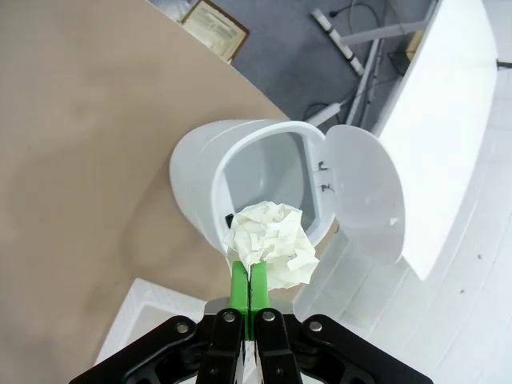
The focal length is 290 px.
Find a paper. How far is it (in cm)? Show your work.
Position in the image: (267, 234)
Edge pixels: (255, 205), (281, 287)
Span in the image = sqrt((281 - 255)**2 + (287 - 205)**2) = 86 px
True span ~ 4.4 cm
Distance from the camera = focal length * true span / span in the image = 290 * 4.4 / 86 = 14.8 cm
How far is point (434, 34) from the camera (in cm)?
55.3
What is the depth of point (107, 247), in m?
0.309
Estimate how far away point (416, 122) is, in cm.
58.0
